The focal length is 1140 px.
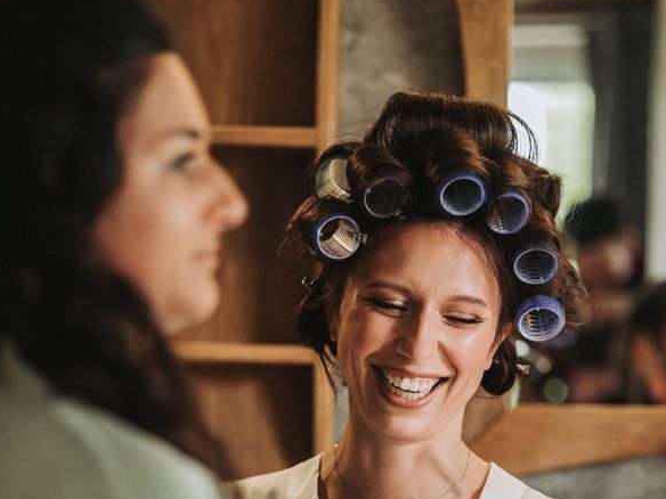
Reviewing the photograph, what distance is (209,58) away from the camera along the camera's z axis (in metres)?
2.75

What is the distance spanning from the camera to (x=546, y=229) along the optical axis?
1.69 m

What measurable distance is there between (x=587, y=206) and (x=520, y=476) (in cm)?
116

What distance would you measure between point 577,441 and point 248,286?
2.88 ft

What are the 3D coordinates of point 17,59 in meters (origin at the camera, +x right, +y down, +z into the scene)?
(-0.22, -0.13, 0.79)

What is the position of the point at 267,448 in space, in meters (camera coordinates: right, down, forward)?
(-0.16, 0.48, 2.74)

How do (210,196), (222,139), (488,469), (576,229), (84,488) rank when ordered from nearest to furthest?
(84,488), (210,196), (488,469), (222,139), (576,229)

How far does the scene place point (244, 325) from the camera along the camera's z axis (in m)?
2.77

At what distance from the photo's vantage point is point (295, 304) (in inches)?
101

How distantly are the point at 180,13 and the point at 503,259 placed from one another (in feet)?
4.38

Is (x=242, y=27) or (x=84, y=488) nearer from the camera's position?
(x=84, y=488)

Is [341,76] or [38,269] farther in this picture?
[341,76]

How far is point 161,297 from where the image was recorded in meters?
0.82

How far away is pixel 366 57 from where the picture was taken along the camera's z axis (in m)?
2.77

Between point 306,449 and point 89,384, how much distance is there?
6.57 ft

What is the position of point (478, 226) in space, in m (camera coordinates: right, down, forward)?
(0.21, -0.03, 1.69)

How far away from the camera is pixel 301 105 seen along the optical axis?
8.96ft

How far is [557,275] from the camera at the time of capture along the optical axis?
5.69 feet

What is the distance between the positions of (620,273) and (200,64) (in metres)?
1.48

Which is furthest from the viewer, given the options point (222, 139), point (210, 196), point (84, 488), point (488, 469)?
point (222, 139)

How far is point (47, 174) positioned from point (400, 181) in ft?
3.12

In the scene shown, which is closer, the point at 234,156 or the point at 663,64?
the point at 234,156

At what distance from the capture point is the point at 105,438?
2.36 ft
